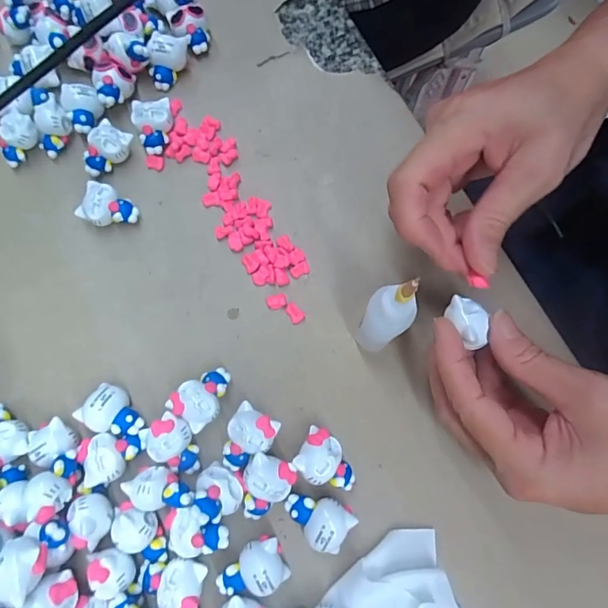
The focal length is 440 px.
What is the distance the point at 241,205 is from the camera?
283 mm

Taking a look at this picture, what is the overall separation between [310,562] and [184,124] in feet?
0.920

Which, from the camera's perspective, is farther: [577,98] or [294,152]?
[294,152]

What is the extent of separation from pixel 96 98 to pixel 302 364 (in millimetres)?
219

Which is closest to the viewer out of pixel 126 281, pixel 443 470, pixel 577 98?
pixel 577 98

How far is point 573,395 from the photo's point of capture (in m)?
0.196

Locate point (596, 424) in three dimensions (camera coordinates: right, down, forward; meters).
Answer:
(0.120, 0.050, 0.186)

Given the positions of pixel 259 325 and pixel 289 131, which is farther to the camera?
pixel 289 131

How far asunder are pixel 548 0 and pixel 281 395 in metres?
0.663

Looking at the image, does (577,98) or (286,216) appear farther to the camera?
(286,216)

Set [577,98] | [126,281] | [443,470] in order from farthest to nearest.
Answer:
[126,281]
[443,470]
[577,98]

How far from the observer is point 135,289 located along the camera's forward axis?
273 mm

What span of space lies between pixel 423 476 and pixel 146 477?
5.87 inches

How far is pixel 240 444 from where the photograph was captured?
0.775ft

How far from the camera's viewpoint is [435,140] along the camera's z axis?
19.5 cm

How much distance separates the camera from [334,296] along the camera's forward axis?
0.903ft

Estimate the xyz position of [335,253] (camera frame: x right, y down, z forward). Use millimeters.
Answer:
(19, -32, 279)

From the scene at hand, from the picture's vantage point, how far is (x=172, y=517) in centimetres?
23.0

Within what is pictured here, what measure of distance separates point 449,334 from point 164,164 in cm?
21.0

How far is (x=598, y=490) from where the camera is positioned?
18.8 centimetres

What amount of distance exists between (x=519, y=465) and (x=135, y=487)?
182 millimetres

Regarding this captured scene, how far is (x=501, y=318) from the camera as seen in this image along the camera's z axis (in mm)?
219

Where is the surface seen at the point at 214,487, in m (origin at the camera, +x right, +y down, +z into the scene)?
(-0.046, 0.094, 0.226)
